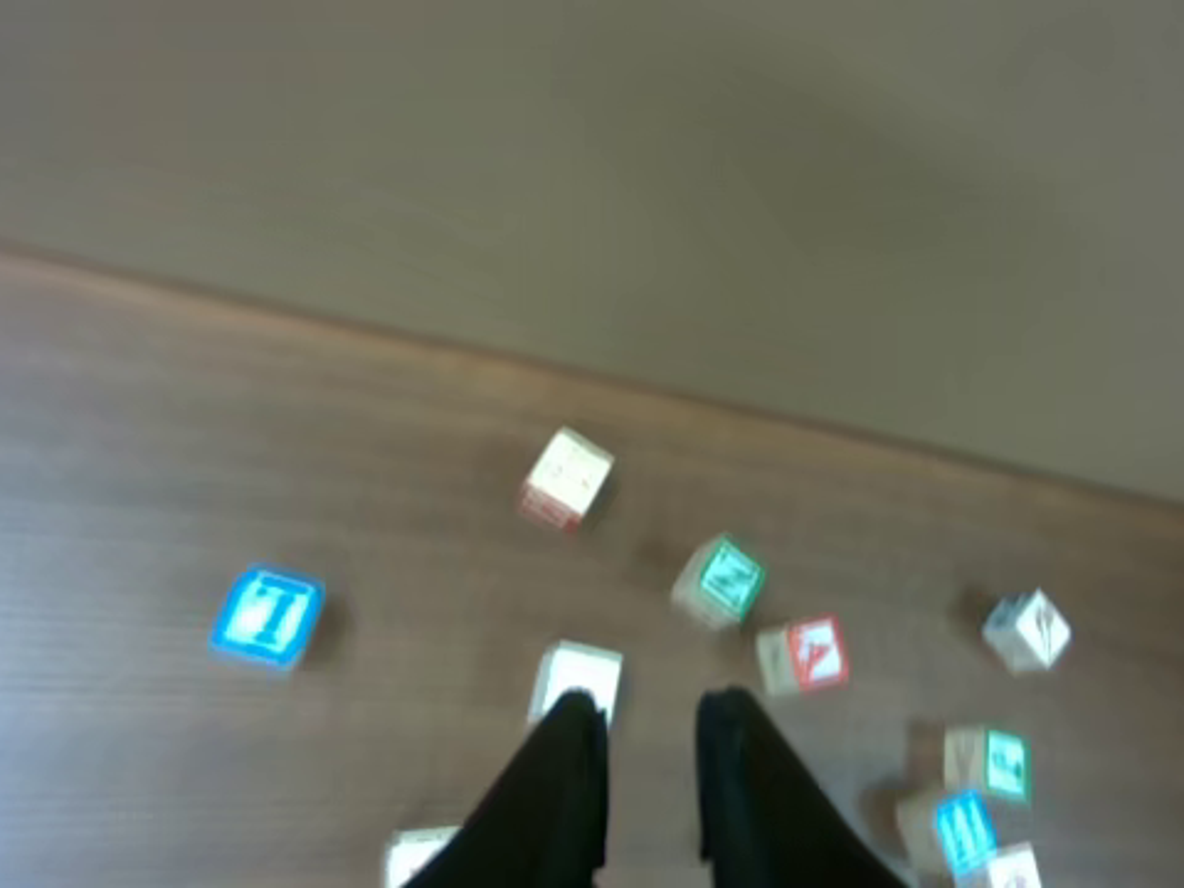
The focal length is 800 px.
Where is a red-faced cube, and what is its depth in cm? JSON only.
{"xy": [571, 472], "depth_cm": 37.8}
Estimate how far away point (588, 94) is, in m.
0.256
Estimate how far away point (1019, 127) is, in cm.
26.2
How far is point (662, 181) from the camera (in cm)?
29.4
